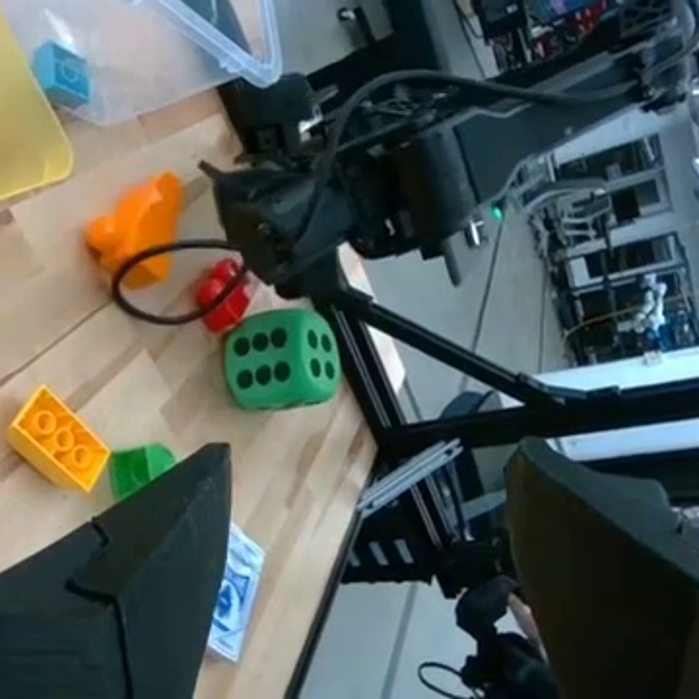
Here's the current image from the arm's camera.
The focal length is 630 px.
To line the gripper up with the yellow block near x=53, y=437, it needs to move 16.1 cm left.
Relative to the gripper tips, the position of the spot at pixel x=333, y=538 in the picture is lower.
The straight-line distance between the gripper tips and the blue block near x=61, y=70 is 42.0 cm.
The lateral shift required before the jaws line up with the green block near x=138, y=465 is 12.5 cm left.
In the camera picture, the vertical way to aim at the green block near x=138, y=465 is down.
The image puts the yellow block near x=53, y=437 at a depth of 36.8 cm.
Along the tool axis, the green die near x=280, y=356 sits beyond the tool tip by 40.2 cm.
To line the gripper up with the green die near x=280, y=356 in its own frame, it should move 3.6 cm left and 12.6 cm down.
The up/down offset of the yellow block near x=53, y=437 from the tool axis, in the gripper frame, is 11.6 cm down.
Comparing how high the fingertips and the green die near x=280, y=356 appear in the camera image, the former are lower.
